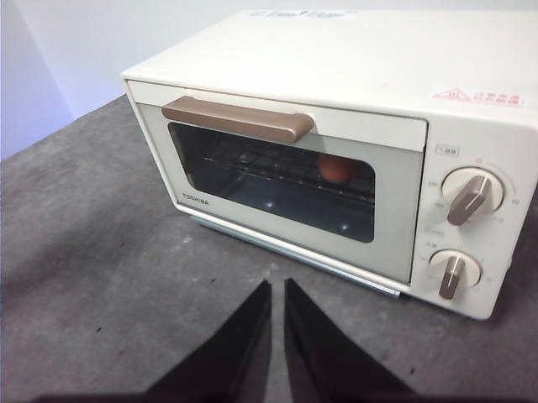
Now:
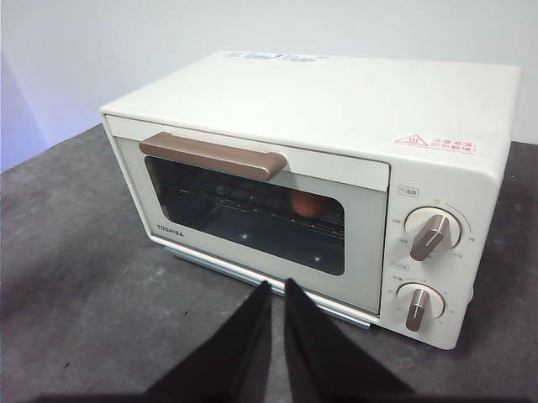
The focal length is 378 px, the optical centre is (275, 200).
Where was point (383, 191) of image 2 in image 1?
[419, 151]
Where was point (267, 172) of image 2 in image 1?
[294, 134]
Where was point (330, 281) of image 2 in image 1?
[358, 249]
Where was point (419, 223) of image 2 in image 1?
[458, 185]
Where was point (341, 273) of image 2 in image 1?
[370, 240]
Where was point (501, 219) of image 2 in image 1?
out of view
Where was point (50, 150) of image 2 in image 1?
[76, 122]
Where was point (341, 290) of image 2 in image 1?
[370, 257]
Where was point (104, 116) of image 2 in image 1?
[126, 81]
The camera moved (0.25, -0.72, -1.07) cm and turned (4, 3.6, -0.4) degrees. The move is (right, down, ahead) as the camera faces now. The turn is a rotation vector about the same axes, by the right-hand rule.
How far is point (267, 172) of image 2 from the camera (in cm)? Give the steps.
Match in image 1: (294, 134)
Lens distortion: small
With the camera's turn undone = (294, 134) rotated by (-4, -3.6, 0.4) degrees = (271, 161)
Parallax in y = 161 - 172 = -11 px
Pixels from centre = 161 - 200 = -39 px
Depth = (focal length * move down - pixels from centre * move ahead) / parallax = (378 * (-0.72) - (-39) * (-1.07)) / (-11) = (-272.16 - 41.73) / (-11) = -313.89 / (-11) = 28.5 cm
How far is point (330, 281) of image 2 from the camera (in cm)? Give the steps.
Match in image 1: (358, 249)
Lens distortion: small
With the camera's turn undone = (358, 249) rotated by (-4, -3.6, 0.4) degrees = (334, 276)
Parallax in y = 276 - 281 = -5 px, too small to triangulate
Depth ≈ 35.5 cm
